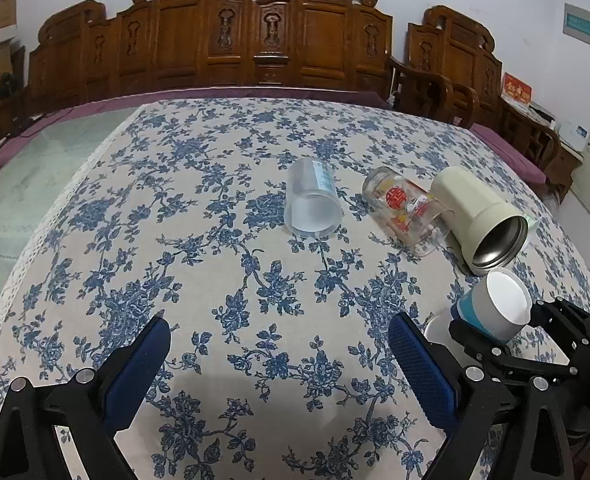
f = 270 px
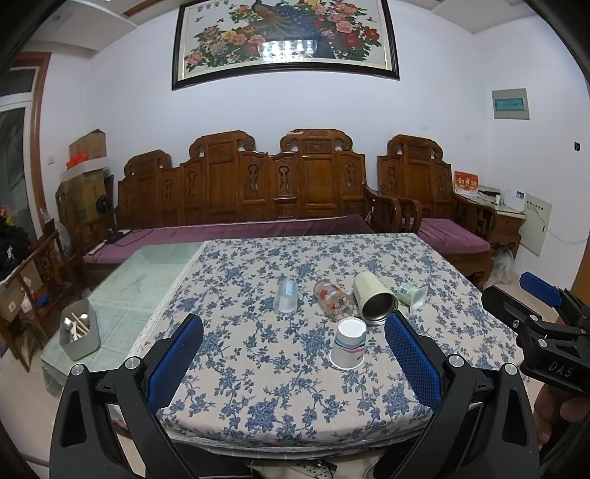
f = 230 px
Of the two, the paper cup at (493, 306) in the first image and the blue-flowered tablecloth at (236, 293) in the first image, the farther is the blue-flowered tablecloth.
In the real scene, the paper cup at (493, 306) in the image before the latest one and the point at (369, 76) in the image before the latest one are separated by one hundred thirty-five centimetres, point to point.
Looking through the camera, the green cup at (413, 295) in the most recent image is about fifty centimetres away.
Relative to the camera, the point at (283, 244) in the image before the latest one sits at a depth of twenty-eight centimetres.
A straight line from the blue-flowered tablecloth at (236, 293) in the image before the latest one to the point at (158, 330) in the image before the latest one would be fourteen centimetres long.
